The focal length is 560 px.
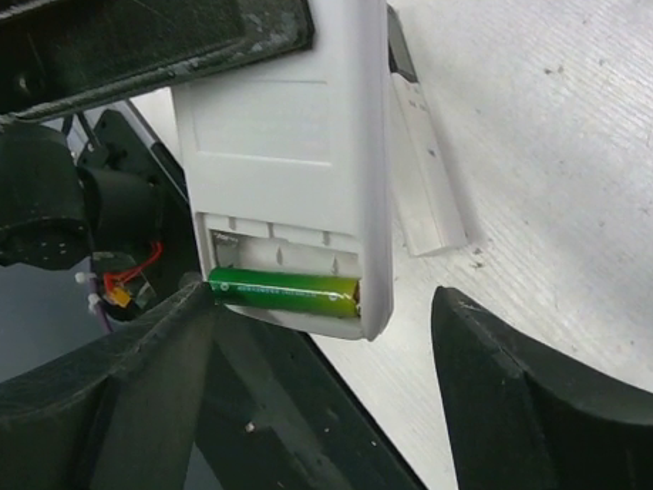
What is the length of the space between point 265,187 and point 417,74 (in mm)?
223

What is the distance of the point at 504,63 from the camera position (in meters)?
0.299

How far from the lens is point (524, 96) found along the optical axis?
0.292m

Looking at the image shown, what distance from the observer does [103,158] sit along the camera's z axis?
47.7 cm

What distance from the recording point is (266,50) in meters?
0.112

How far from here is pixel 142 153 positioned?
0.451 metres

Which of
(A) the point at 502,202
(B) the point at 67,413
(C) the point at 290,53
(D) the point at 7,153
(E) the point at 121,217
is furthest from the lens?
(E) the point at 121,217

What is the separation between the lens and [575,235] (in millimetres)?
279

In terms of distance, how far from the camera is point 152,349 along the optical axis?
101mm

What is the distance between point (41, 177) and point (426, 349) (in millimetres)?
248

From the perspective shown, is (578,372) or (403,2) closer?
(578,372)

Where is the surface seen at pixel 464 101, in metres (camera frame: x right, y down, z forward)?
(0.077, -0.080, 0.311)

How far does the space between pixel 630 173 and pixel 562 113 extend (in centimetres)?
4.5

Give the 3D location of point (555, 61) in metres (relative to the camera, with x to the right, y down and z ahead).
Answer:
(0.118, -0.094, 0.284)

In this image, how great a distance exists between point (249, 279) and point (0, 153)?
0.843 feet

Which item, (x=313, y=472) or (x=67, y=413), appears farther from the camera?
(x=313, y=472)

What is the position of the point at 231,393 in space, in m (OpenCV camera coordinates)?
(-0.068, 0.107, 0.406)

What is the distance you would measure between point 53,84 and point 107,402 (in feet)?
0.303

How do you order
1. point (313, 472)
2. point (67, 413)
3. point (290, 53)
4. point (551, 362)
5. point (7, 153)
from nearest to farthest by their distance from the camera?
point (67, 413), point (551, 362), point (290, 53), point (7, 153), point (313, 472)

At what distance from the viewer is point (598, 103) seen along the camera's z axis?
27.3 cm

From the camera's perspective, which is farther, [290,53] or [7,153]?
[7,153]

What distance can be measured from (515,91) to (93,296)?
0.381 m

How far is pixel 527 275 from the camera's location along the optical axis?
29.2cm
